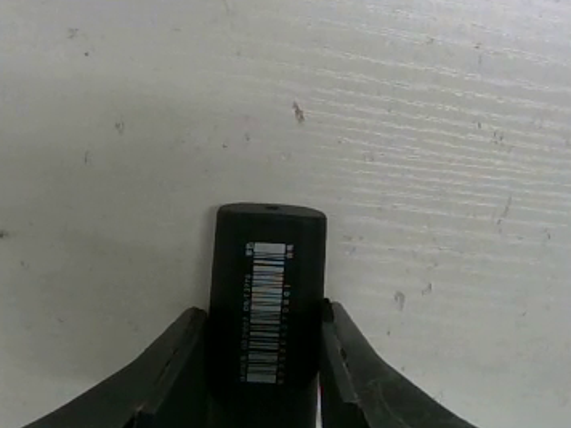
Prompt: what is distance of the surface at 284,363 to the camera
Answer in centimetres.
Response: 13.4 centimetres.

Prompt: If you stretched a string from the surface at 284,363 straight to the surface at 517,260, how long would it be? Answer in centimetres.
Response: 6.0 centimetres.

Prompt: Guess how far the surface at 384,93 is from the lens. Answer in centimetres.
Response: 13.7 centimetres.

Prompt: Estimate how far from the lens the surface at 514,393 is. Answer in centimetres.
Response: 15.7 centimetres.

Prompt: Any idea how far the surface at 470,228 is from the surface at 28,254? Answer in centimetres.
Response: 10.1 centimetres.

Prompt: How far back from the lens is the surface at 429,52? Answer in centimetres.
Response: 13.4 centimetres.

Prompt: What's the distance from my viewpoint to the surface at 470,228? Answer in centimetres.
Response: 14.5 centimetres.

